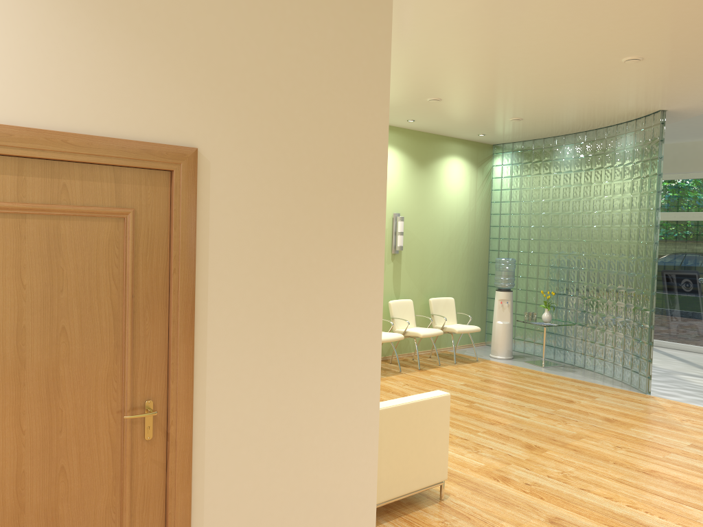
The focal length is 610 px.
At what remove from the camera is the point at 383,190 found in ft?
10.0

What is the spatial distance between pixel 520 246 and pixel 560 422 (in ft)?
13.5

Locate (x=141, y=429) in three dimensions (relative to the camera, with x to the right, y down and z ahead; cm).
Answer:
(-81, 64, 234)

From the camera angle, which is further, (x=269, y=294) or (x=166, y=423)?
(x=269, y=294)

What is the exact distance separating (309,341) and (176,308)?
69cm

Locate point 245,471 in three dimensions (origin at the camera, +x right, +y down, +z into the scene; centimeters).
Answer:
(-46, 90, 264)

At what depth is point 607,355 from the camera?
815 centimetres

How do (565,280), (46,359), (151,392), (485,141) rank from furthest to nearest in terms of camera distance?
1. (485,141)
2. (565,280)
3. (151,392)
4. (46,359)

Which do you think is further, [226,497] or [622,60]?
[622,60]

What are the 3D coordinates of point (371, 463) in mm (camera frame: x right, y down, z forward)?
(104, 1024, 3115)

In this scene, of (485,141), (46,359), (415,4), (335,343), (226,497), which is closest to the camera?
(46,359)

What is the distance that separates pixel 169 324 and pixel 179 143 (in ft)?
2.31

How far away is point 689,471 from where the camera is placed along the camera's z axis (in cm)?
484

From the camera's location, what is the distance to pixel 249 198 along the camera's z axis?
258 centimetres

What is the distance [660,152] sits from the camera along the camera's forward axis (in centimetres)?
712

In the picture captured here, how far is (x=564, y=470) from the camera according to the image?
477cm

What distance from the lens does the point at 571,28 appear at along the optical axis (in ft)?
14.6

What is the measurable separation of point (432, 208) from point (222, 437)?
7.09m

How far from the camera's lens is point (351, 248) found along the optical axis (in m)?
2.95

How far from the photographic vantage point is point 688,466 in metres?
4.94

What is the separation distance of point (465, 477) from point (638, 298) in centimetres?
415

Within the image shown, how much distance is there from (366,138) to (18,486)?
80.0 inches

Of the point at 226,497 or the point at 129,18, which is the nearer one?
the point at 129,18
